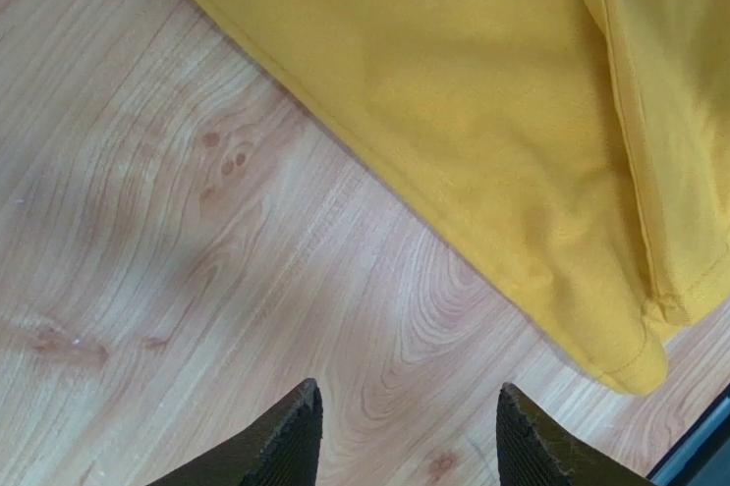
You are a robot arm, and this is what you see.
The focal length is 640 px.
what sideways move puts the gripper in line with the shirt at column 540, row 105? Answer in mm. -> 48 millimeters to the right
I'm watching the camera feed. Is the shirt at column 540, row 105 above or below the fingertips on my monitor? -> above
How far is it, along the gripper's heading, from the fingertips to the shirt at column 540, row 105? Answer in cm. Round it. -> 13 centimeters
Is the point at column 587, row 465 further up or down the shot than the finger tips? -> down
